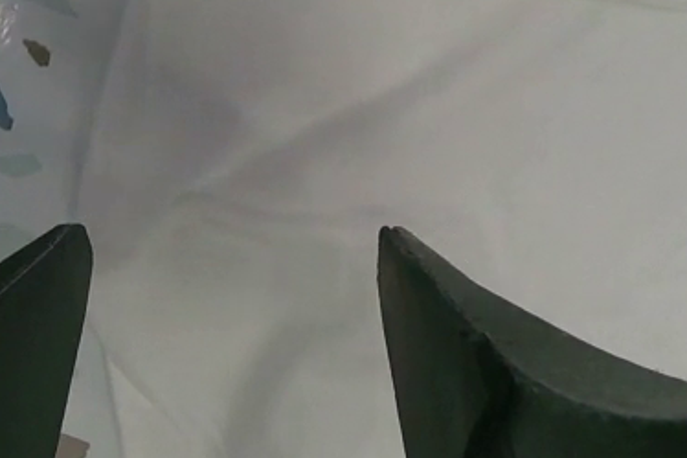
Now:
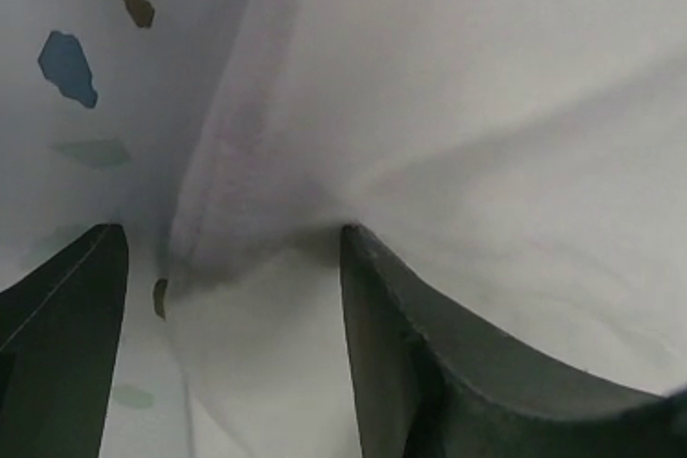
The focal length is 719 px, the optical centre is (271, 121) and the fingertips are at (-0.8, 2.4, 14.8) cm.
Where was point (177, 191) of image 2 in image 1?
[77, 190]
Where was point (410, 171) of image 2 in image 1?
[260, 161]
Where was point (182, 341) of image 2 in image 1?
[97, 316]
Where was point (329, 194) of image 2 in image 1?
[198, 183]
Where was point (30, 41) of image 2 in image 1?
out of view
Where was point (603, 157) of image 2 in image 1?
[405, 137]
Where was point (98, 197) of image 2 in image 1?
[19, 200]
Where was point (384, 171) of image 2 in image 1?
[239, 163]
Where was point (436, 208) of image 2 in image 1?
[285, 188]
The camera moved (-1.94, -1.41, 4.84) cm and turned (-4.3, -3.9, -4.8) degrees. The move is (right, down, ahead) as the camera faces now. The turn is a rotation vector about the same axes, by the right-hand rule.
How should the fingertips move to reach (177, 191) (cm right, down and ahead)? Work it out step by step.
In image 1: (77, 190)
Lens distortion: small
Corrected for the turn = (77, 190) rotated by (4.3, 3.9, 4.8) degrees = (126, 121)
Parallax in y = 121 - 191 = -70 px
Pixels from centre = 121 - 121 = 0 px
Depth = (focal length * move down - pixels from centre * move ahead) / parallax = (719 * (-1.41) - 0 * 4.84) / (-70) = (-1013.79 - 0) / (-70) = -1013.79 / (-70) = 14.5 cm
Right of the camera = (x - centre x) * depth / focal length = (177 - 271) * 14.5 / 719 = -1.9 cm
Down from the camera = (y - centre y) * depth / focal length = (191 - 121) * 14.5 / 719 = 1.4 cm
From the fingertips = (right, down, depth) - fingertips = (-1.9, 1.4, 14.5) - (-0.8, 2.4, 14.8) = (-1.1, -1.0, -0.3) cm
Between the fingers? maybe
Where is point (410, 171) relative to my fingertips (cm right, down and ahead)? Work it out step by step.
In image 1: (260, 161)
Lens distortion: small
Corrected for the turn = (260, 161) rotated by (4.3, 3.9, 4.8) degrees = (308, 108)
Parallax in x = 308 - 410 = -102 px
Pixels from centre = 308 - 271 = 37 px
Depth = (focal length * move right - pixels from centre * move ahead) / parallax = (719 * (-1.94) - 37 * 4.84) / (-102) = (-1394.86 - 179.08) / (-102) = -1573.94 / (-102) = 15.4 cm
Right of the camera = (x - centre x) * depth / focal length = (410 - 271) * 15.4 / 719 = 3.0 cm
Down from the camera = (y - centre y) * depth / focal length = (171 - 121) * 15.4 / 719 = 1.1 cm
From the fingertips = (right, down, depth) - fingertips = (3.0, 1.1, 15.4) - (-0.8, 2.4, 14.8) = (3.8, -1.3, 0.6) cm
Between the fingers? maybe
